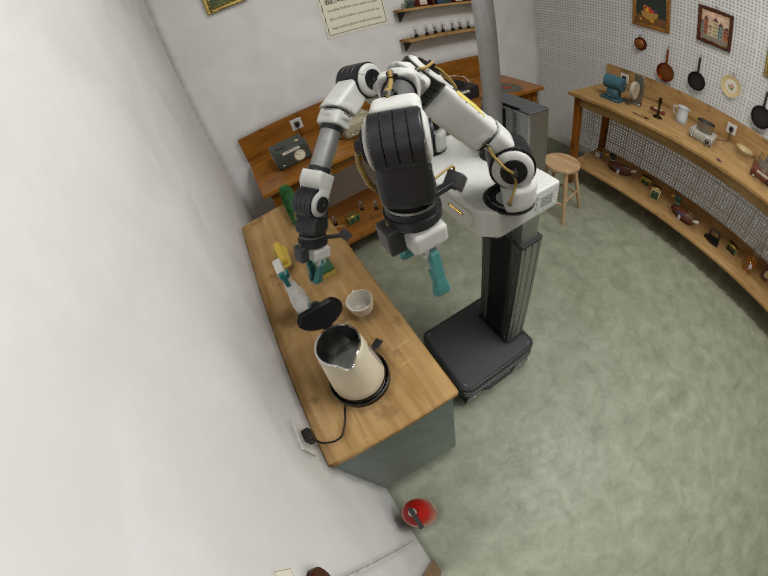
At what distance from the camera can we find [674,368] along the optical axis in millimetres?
1376

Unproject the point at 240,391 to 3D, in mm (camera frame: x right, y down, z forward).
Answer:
(-272, 196, 560)

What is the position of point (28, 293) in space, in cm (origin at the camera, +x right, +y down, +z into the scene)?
(-30.3, 0.5, 16.1)

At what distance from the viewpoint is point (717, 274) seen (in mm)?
1621

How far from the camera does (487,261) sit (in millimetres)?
1314

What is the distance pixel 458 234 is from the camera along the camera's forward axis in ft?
8.01

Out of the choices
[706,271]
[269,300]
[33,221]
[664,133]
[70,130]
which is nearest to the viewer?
[33,221]

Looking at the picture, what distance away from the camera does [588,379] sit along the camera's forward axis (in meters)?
1.52

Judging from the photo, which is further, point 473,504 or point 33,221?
point 473,504

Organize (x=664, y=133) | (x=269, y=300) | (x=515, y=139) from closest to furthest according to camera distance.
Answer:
(x=515, y=139), (x=269, y=300), (x=664, y=133)

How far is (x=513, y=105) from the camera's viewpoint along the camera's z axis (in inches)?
29.09

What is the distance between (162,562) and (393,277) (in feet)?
7.15

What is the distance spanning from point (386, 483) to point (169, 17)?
9.369 feet

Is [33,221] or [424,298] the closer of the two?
[33,221]

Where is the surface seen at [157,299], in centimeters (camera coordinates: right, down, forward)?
(-34.5, 1.8, 41.8)

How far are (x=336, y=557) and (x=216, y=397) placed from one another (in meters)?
0.36

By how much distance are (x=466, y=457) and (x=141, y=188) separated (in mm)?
1659

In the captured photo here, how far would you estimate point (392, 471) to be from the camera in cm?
118.2

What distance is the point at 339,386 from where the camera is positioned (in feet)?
2.69

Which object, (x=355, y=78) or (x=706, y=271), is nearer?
(x=355, y=78)

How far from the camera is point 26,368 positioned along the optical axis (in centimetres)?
13.3

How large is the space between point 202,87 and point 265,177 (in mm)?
800

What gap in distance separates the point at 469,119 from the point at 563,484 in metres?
1.60
